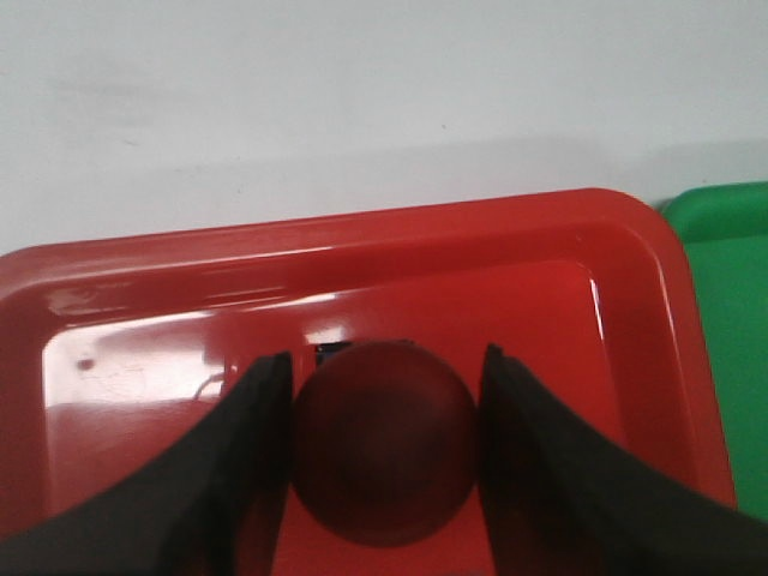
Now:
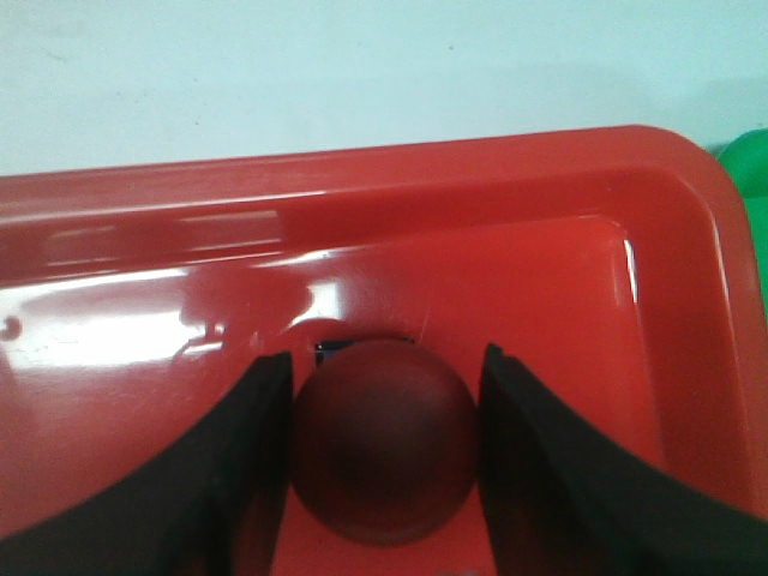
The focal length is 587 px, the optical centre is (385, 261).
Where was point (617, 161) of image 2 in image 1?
[577, 217]
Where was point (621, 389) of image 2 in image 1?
[592, 405]
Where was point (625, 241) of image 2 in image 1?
[591, 280]
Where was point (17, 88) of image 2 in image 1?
[98, 168]
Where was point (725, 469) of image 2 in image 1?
[679, 470]
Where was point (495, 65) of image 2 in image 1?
[478, 139]
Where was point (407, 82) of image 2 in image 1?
[407, 154]
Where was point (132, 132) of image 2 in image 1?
[189, 200]
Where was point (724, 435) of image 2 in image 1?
[676, 440]
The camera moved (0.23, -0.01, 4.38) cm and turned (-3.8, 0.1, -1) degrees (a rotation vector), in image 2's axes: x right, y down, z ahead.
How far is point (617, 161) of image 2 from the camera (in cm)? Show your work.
Match in image 1: (577, 217)
Lens distortion: small
Corrected for the turn = (577, 217) rotated by (3.8, -0.1, 1) degrees = (578, 181)
Parallax in x = 578 - 617 = -39 px
Pixels from centre = 578 - 385 = 193 px
Depth = (focal length * move right - pixels from centre * move ahead) / parallax = (587 * 0.23 - 193 * 4.38) / (-39) = (135.01 - 845.34) / (-39) = -710.33 / (-39) = 18.2 cm
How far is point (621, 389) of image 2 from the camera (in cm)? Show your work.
Match in image 1: (592, 405)
Lens distortion: small
Corrected for the turn = (592, 405) rotated by (3.8, -0.1, 1) degrees = (586, 368)
Parallax in x = 586 - 621 = -35 px
Pixels from centre = 586 - 385 = 201 px
Depth = (focal length * move right - pixels from centre * move ahead) / parallax = (587 * 0.23 - 201 * 4.38) / (-35) = (135.01 - 880.38) / (-35) = -745.37 / (-35) = 21.3 cm
